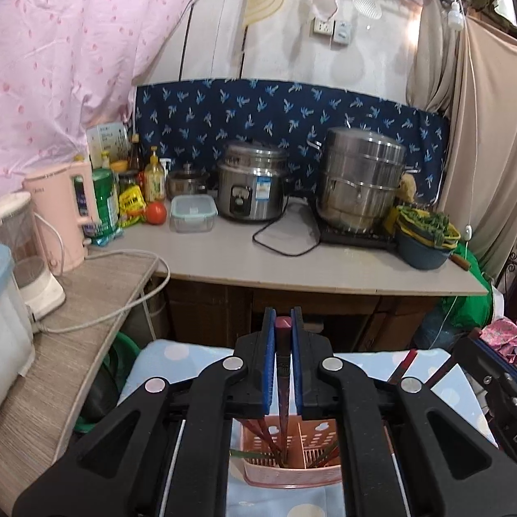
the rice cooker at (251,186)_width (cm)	22.1
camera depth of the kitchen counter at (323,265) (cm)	70.9
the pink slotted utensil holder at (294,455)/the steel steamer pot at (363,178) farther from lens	steel steamer pot
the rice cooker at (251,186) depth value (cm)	79.9
